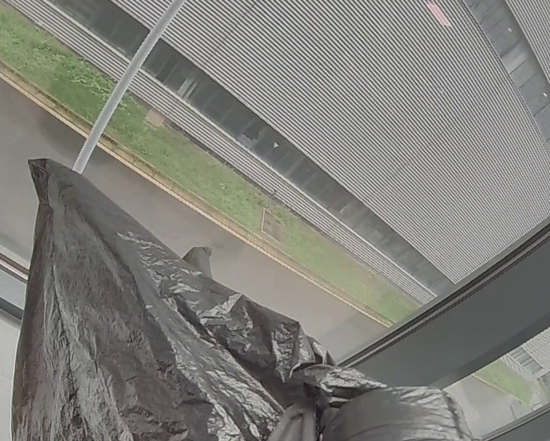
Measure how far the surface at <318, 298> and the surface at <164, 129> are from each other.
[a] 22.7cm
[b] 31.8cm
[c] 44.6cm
[c] 44.6cm
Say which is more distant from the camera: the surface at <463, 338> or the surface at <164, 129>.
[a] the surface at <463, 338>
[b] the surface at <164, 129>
[a] the surface at <463, 338>
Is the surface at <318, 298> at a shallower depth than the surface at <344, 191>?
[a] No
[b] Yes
[a] No
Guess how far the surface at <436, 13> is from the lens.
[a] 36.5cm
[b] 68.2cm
[a] 36.5cm
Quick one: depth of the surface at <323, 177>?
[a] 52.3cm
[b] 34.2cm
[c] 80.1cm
[a] 52.3cm
